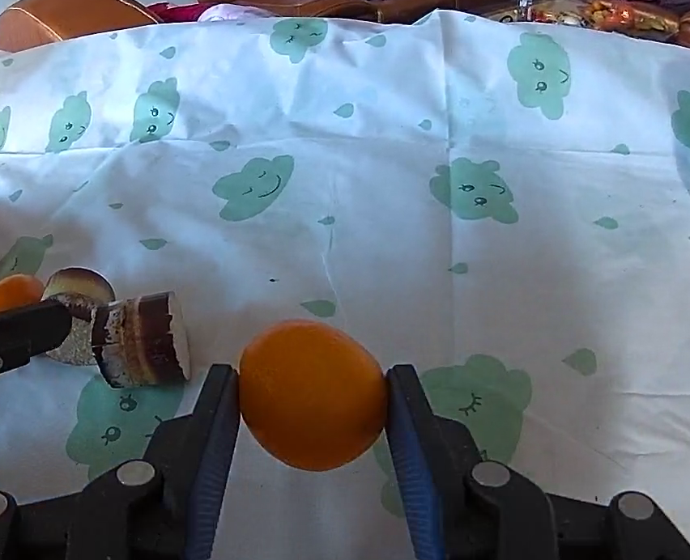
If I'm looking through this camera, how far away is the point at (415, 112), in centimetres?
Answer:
31 centimetres
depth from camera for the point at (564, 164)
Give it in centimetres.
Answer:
28 centimetres
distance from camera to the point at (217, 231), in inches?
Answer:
10 inches
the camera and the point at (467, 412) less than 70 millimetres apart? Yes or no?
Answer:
no
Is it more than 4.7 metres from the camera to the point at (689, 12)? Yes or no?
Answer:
no
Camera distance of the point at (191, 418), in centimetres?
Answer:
9 centimetres
